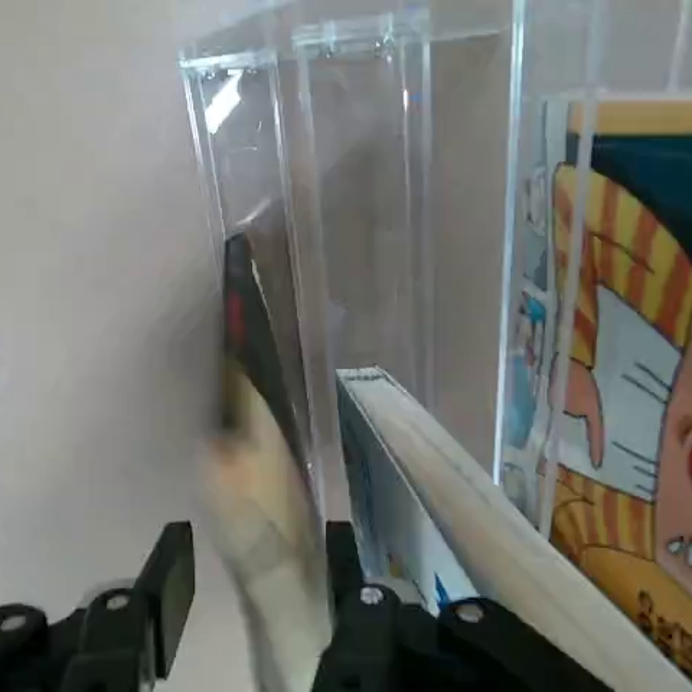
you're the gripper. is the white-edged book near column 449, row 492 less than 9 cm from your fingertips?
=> yes
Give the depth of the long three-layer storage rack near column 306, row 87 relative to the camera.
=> 28.2 cm
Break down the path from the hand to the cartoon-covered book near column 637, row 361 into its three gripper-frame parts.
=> 8.0 cm right; 5.6 cm up; 3.4 cm back
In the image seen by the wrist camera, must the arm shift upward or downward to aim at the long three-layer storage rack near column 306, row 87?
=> up
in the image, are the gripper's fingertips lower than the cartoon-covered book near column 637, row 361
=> yes
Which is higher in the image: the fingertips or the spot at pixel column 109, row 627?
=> the fingertips
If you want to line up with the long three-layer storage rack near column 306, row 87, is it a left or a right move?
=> right
